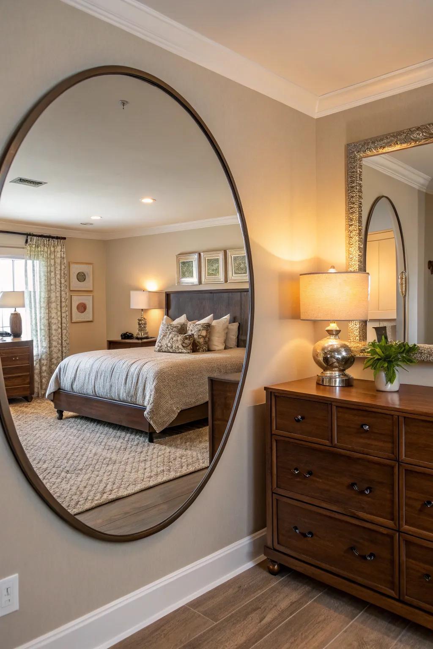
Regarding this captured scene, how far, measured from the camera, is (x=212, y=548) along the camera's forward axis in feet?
8.11

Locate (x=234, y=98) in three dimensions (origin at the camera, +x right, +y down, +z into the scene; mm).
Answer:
(87, -1118, 2508)

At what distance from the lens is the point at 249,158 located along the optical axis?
102 inches

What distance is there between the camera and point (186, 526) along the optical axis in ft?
7.68

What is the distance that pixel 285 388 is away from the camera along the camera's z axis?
250 cm

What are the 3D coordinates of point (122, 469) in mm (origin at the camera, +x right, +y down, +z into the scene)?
(-369, 571, 1998)

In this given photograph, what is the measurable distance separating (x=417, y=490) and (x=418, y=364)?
761mm

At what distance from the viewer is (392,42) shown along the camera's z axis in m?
2.31

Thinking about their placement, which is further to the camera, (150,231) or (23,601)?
(150,231)

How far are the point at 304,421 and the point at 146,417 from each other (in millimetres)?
787

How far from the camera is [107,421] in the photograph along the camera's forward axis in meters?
1.97

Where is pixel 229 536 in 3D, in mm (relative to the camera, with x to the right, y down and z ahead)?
(67, 1071, 2564)

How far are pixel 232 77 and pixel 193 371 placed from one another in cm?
145

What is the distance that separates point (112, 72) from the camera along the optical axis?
1958 mm

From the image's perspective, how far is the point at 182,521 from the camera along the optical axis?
7.62 ft

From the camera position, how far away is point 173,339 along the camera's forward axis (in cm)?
217

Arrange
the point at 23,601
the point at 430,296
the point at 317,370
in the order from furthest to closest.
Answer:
the point at 317,370
the point at 430,296
the point at 23,601

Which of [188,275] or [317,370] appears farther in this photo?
[317,370]

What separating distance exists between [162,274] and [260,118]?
108cm

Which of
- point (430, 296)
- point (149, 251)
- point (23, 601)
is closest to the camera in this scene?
point (23, 601)

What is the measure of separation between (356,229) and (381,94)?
2.33ft

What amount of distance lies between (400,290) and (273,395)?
877 mm

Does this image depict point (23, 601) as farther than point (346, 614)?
No
